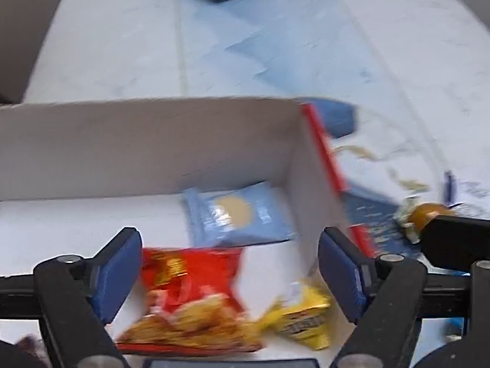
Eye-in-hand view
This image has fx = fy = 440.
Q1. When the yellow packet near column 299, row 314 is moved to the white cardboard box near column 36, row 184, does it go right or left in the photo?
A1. Left.

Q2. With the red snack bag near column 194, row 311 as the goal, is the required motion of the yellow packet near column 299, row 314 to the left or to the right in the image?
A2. Left.

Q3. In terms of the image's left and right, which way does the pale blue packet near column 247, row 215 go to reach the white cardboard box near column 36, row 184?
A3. Left.

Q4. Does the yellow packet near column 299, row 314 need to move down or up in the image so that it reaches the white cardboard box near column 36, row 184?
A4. Up.

